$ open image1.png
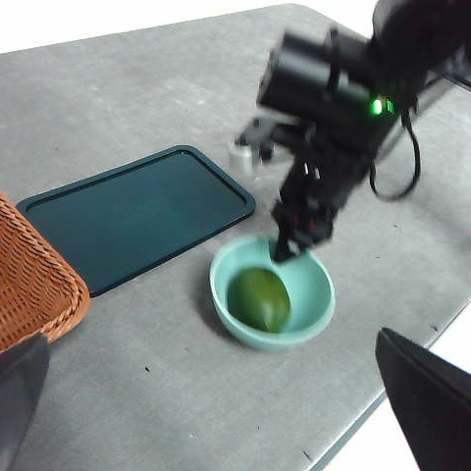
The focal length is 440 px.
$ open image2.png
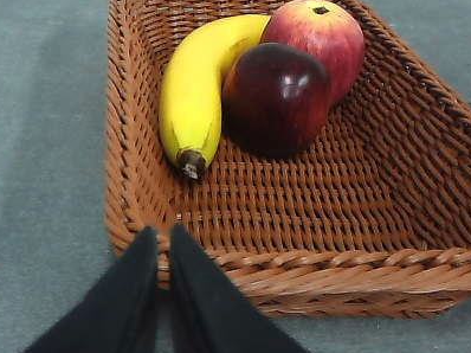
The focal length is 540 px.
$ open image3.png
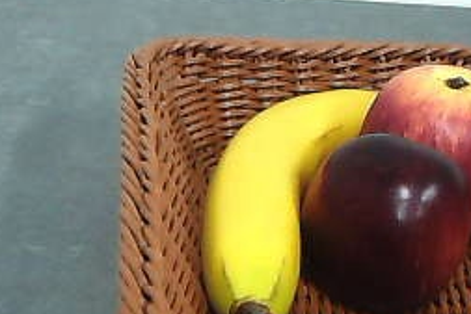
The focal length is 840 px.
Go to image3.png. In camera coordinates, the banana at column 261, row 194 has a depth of 12.6 inches.
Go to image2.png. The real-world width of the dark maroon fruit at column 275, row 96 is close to 2.3 inches.
